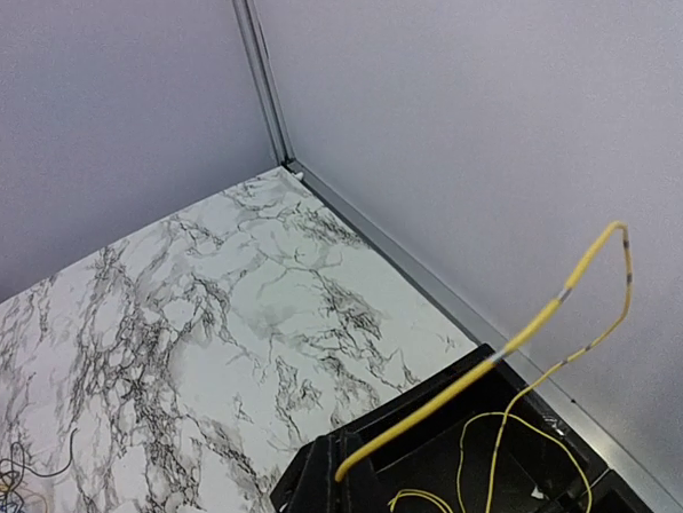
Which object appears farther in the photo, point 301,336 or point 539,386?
point 301,336

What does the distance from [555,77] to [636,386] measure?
210 mm

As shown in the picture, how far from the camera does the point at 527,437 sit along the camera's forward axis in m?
0.22

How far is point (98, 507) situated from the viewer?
0.26m

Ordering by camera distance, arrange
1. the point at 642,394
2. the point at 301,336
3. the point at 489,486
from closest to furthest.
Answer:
1. the point at 642,394
2. the point at 489,486
3. the point at 301,336

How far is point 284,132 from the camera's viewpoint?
717 mm

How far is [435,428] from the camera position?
272 mm

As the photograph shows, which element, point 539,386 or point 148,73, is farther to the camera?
point 148,73

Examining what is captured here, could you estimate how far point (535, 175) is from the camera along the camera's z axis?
237mm

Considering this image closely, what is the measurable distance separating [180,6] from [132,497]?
0.69 meters

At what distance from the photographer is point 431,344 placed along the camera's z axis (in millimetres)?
355

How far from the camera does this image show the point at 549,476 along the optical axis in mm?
213

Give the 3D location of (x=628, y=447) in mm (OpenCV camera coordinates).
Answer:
(228, 151, 230)

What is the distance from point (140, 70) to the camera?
558 mm

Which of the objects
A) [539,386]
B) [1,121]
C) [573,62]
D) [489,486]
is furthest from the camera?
[1,121]

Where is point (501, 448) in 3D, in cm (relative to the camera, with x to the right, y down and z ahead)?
(12.1, 14.5, 25.9)

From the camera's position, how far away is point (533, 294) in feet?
0.94

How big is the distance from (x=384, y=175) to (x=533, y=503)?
35.3 centimetres

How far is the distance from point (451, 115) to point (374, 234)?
23.4 cm

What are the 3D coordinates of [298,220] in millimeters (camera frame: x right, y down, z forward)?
(-61, -51, 555)

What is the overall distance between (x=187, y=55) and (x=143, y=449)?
0.60 m

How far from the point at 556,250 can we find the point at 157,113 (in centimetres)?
64.5
